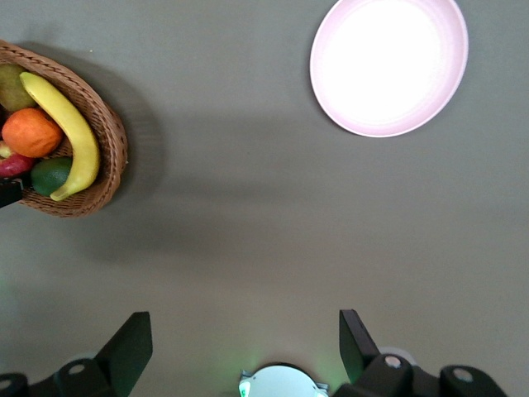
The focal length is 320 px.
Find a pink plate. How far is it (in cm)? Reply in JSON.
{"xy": [388, 58], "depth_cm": 42.5}
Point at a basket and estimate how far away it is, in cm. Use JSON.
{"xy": [105, 123], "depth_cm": 44.9}
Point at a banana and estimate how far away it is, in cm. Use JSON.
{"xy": [41, 90], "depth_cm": 46.5}
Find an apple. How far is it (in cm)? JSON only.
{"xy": [15, 165], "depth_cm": 49.5}
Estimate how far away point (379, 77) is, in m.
0.43
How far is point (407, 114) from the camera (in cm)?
44.2
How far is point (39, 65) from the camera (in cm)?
44.6
